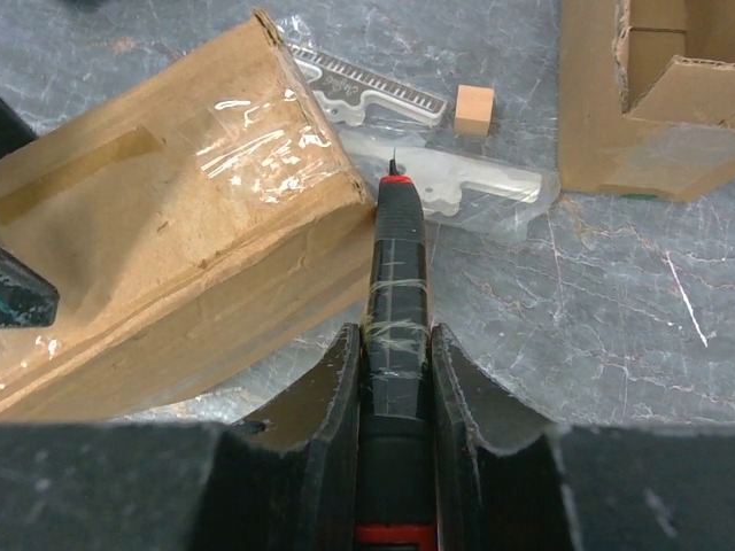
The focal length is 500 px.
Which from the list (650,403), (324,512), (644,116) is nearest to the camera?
(324,512)

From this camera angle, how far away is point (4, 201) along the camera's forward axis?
0.172 metres

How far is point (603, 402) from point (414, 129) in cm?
23.1

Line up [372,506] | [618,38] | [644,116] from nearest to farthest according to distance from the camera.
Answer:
[372,506] < [618,38] < [644,116]

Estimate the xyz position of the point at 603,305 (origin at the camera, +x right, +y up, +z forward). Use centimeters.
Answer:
(16.2, -2.1, 32.9)

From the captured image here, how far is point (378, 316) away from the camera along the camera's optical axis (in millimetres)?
132

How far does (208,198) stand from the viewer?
16.4cm

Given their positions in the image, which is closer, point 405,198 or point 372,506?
point 372,506

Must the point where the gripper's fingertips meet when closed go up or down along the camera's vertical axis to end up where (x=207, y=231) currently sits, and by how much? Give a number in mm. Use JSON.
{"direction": "up", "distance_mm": 31}

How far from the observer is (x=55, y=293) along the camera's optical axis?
0.151m

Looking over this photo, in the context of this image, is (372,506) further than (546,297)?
No

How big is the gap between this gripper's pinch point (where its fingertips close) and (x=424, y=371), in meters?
0.030

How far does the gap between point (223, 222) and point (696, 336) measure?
31.6 centimetres

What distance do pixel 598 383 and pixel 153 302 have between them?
0.281 meters

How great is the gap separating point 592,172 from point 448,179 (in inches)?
3.67

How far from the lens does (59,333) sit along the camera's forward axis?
0.537 feet

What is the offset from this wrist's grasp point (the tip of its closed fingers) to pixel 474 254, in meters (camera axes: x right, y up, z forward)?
(0.066, 0.032, 0.195)

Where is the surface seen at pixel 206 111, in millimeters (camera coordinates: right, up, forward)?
(-53, 54, 169)

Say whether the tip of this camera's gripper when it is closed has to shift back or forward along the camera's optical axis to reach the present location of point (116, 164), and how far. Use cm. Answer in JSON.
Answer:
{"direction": "forward", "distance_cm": 2.0}

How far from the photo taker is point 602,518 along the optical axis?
0.032 meters

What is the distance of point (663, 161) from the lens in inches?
10.45

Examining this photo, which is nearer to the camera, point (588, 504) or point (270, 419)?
point (588, 504)

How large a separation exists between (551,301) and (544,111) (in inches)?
5.51

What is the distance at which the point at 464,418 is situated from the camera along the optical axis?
79mm

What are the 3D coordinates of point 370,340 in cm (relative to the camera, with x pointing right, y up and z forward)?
(0.1, -1.7, 12.8)

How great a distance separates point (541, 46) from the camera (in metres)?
0.364

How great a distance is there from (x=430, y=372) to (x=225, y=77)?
0.393 feet
